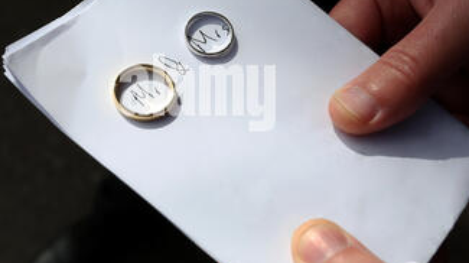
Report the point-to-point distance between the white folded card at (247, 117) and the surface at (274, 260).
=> About 4.8 cm.
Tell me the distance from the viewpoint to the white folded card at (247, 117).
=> About 31.3 cm.
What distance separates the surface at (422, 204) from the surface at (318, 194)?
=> About 3.5 cm.
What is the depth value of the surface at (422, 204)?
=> About 31.1 cm.
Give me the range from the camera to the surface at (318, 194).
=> About 30.7 cm.
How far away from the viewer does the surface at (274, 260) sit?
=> About 30.0 cm.
